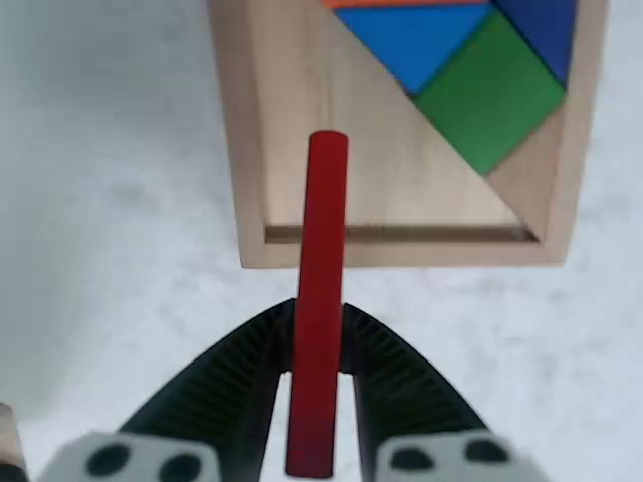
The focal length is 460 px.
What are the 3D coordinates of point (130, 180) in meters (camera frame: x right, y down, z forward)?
(-0.068, -0.020, 0.167)

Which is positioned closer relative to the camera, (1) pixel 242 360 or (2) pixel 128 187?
(1) pixel 242 360

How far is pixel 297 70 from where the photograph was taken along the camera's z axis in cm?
15.4

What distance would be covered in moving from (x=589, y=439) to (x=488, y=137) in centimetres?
17.9

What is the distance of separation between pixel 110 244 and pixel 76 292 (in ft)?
0.089

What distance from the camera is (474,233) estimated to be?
7.22 inches

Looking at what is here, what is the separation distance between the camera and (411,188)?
0.173 m

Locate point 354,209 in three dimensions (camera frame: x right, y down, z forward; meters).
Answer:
(0.015, -0.010, 0.175)

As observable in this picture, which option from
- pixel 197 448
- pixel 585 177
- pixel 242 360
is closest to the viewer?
pixel 197 448

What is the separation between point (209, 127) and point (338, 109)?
4.6 cm

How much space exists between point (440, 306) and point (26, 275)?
0.558ft

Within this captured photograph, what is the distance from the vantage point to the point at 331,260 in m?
0.110

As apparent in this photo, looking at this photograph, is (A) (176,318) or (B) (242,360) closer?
(B) (242,360)

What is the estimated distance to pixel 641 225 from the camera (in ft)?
0.633

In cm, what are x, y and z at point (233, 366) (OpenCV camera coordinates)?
(-1.8, 2.8, 9.8)

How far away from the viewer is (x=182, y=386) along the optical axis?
0.092 metres

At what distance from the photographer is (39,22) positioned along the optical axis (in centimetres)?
14.5

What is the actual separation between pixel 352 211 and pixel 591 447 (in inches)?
7.51

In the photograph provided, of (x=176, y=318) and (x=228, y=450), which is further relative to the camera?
(x=176, y=318)

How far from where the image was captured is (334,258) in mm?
110

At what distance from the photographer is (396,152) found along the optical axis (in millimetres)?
167

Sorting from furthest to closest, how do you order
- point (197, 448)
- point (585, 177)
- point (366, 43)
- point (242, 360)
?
point (585, 177) → point (366, 43) → point (242, 360) → point (197, 448)

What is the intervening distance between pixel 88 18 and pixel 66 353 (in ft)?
0.443
